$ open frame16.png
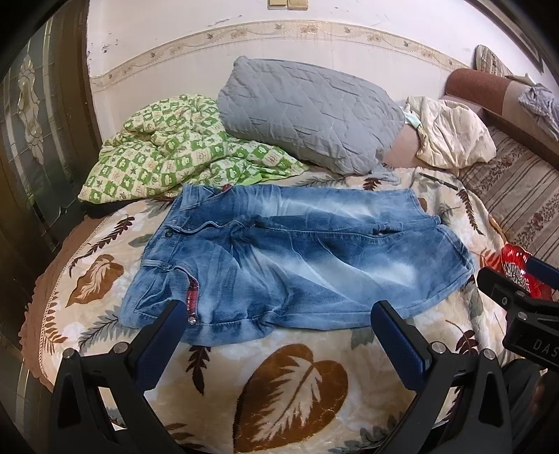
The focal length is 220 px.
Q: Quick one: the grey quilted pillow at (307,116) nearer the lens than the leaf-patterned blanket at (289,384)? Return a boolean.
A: False
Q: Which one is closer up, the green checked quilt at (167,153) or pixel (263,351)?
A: Pixel (263,351).
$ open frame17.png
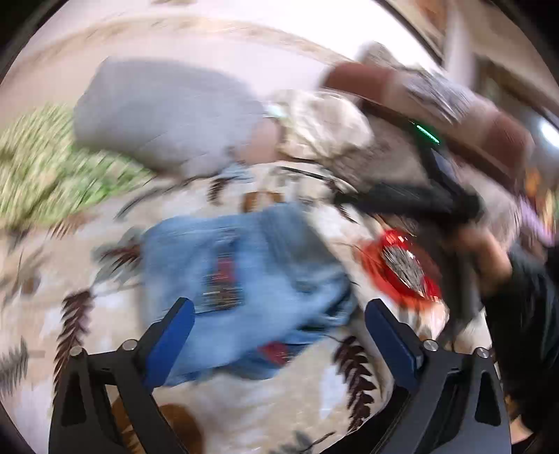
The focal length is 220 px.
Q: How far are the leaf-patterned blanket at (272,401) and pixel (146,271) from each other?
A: 19.9cm.
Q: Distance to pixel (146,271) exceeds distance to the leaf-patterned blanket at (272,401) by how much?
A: 3.0cm.
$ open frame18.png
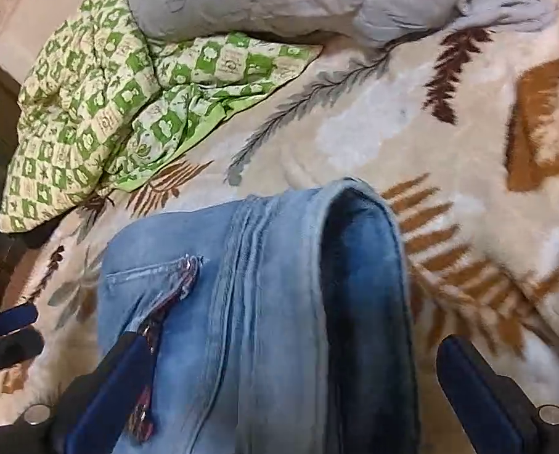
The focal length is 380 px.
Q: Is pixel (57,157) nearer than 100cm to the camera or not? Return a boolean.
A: True
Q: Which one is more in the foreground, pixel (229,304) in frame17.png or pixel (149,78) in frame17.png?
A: Pixel (229,304) in frame17.png.
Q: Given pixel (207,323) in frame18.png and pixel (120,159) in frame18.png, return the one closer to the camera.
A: Pixel (207,323) in frame18.png.
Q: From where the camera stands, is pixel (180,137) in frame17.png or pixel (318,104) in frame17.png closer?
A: Pixel (180,137) in frame17.png.
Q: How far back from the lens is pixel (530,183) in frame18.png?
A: 19.6cm.
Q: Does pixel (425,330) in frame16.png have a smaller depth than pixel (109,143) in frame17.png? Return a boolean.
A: True
